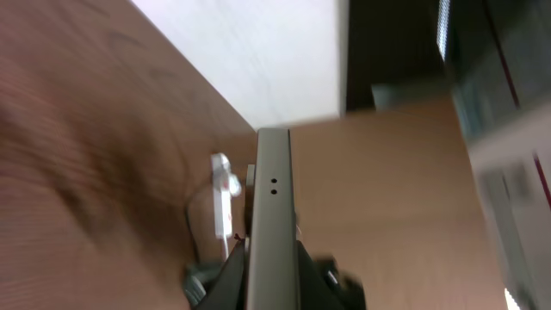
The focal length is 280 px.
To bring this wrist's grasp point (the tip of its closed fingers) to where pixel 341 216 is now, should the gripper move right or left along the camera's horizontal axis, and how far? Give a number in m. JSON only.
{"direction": "right", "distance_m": 0.238}

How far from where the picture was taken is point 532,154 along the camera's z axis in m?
2.792

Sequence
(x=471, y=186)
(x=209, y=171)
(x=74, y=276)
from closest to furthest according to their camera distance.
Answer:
1. (x=74, y=276)
2. (x=209, y=171)
3. (x=471, y=186)

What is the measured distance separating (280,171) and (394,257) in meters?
1.020

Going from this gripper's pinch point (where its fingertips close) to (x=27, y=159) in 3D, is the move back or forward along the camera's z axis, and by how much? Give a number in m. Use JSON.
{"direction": "forward", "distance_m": 0.188}

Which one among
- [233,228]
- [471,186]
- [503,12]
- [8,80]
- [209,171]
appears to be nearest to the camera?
[8,80]

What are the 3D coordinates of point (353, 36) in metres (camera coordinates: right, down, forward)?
(0.220, -0.347, 0.814)

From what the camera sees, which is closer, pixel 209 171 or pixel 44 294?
pixel 44 294

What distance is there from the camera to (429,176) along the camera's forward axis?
39.53 inches

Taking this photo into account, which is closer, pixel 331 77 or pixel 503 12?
pixel 331 77

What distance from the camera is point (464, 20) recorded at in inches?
117.35

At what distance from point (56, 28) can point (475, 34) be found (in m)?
3.759

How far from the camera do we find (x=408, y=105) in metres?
1.085

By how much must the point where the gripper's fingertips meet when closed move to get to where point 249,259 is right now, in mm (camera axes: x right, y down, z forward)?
(-7, -5, -19)

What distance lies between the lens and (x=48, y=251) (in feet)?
0.957

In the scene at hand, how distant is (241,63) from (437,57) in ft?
2.407

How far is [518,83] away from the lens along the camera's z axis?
2.685 meters

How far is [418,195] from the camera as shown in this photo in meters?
0.998

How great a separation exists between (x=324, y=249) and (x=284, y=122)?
532mm

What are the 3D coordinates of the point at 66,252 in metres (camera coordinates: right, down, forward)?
(-0.238, 0.109, 0.311)

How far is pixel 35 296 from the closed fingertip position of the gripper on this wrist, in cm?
31.7

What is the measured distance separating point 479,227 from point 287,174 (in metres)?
1.088

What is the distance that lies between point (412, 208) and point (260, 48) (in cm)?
75.9

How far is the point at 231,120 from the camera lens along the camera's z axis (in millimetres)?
941

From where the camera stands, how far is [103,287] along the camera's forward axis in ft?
1.157

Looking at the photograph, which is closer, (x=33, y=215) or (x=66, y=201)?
(x=33, y=215)

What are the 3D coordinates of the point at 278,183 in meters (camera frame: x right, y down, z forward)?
(0.000, 0.010, 0.097)
